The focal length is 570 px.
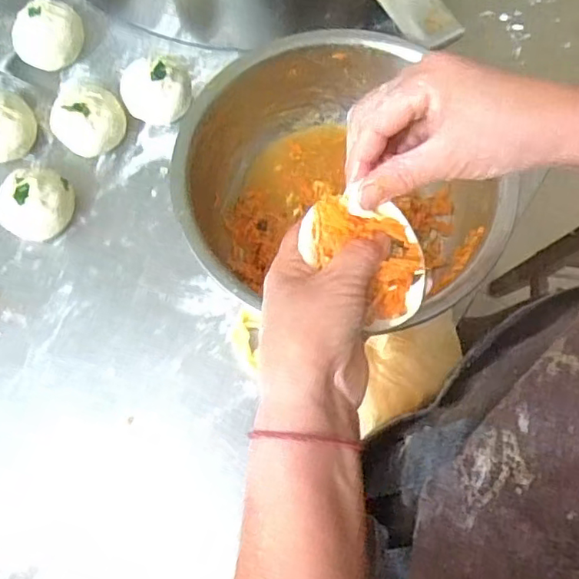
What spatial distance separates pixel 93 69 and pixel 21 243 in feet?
0.582

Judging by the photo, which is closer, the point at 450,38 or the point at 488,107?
the point at 488,107

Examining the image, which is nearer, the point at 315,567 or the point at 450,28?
the point at 315,567

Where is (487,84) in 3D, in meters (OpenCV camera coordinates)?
(0.102, -0.105, 0.295)

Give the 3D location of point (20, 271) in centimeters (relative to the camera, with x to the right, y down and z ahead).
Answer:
(-22.9, -1.5, 48.6)

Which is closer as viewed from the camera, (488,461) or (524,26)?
(488,461)

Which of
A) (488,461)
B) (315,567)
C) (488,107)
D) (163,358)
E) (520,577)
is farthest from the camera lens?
(163,358)

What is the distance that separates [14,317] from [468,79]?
0.391 metres

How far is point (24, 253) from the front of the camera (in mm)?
490

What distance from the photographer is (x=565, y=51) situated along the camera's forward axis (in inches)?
22.22

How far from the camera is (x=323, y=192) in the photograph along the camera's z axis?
1.645 ft

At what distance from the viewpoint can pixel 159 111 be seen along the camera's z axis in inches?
19.99

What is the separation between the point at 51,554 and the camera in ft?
1.430

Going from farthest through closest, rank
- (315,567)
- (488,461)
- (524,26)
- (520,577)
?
(524,26), (315,567), (488,461), (520,577)

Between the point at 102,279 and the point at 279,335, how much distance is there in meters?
0.254

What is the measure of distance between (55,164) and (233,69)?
0.186m

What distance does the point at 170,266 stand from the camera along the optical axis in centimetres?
48.9

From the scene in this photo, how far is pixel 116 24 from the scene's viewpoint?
0.548 meters

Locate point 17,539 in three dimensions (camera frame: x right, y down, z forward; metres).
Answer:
(-0.208, 0.191, 0.436)

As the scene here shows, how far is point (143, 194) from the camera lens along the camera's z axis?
0.507 m

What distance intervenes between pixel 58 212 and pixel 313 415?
1.023 feet

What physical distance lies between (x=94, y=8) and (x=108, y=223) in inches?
8.95

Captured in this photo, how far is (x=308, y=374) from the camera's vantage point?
0.901ft
